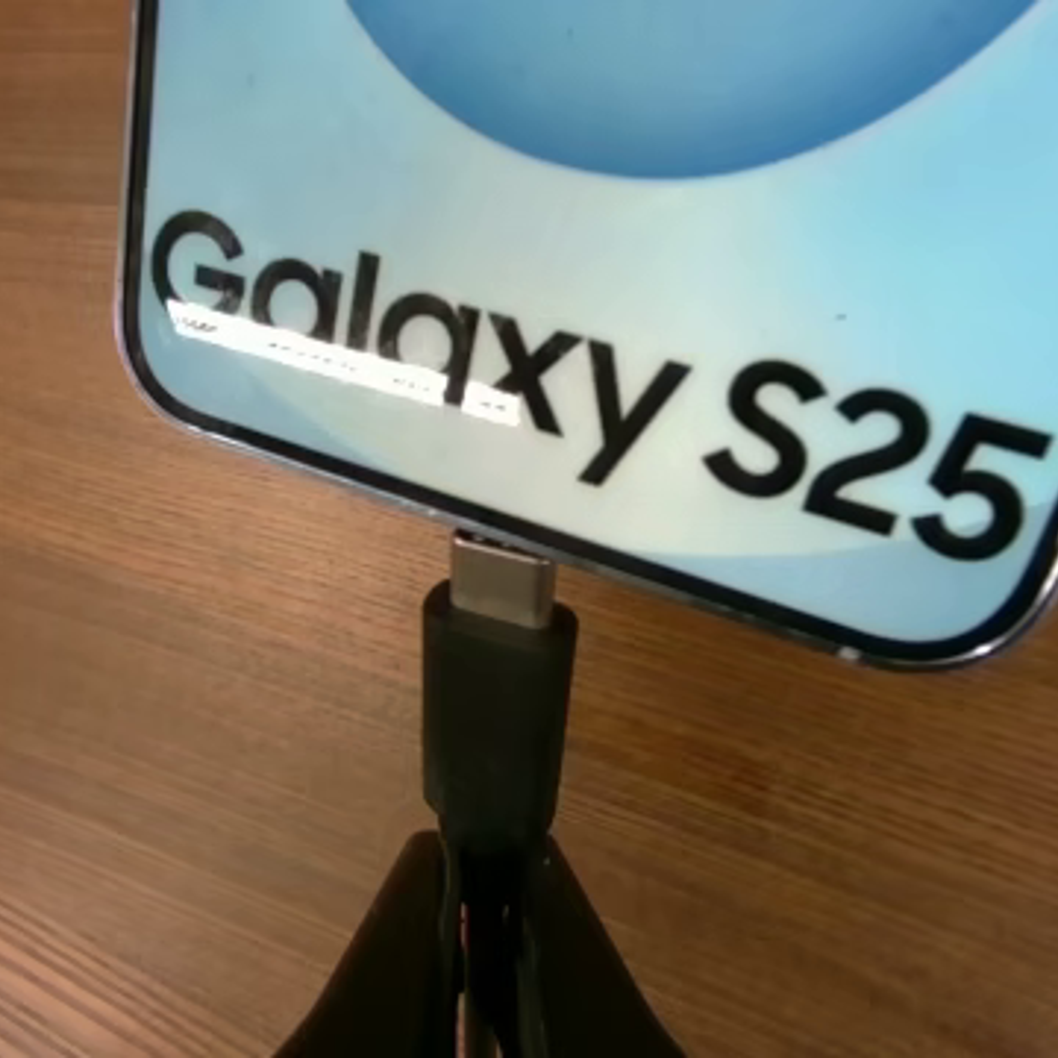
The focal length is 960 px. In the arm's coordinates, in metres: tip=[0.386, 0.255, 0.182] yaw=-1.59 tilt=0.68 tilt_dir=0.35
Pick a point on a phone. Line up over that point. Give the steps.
Phone: pixel (700, 283)
Spot straight below the gripper: (675, 776)
Error right in the picture ≈ 0.026 m
Error up in the picture ≈ 0.042 m
Picture right, in the arm's axes = (cos(yaw), sin(yaw)) = (cos(-1.59), sin(-1.59)) = (-0.019, -1.000)
Picture up, in the arm's axes = (-sin(yaw), cos(yaw)) = (1.000, -0.019)
Move = error right × picture right + error up × picture up = 0.026 × (-0.019, -1.000) + 0.042 × (1.000, -0.019) = (0.042, -0.027) m
New position = tip + move = (0.386, 0.255) + (0.042, -0.027) = (0.428, 0.228) m
Length of the move = √(0.042² + (-0.027)²) = 0.050 m
Lined up to begin with (within 0.02 m)? 0.050 ≥ 0.02, so no
